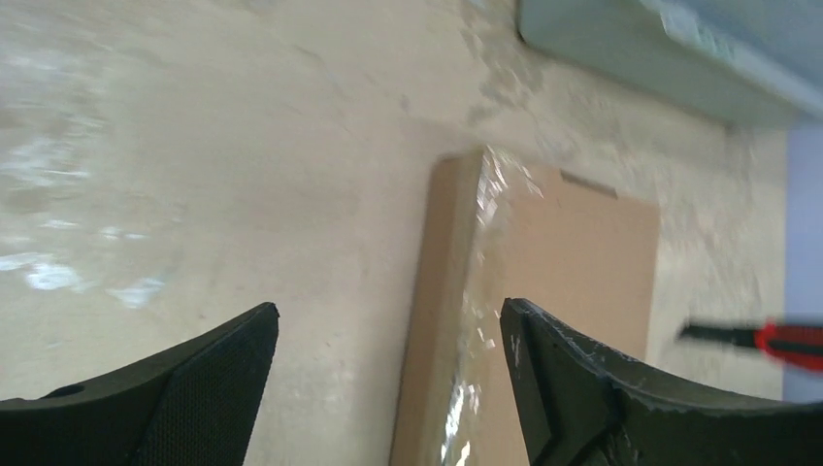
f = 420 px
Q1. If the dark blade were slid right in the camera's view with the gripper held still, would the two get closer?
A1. no

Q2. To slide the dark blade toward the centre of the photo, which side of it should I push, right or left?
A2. right

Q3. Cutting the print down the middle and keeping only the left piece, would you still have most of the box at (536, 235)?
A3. no

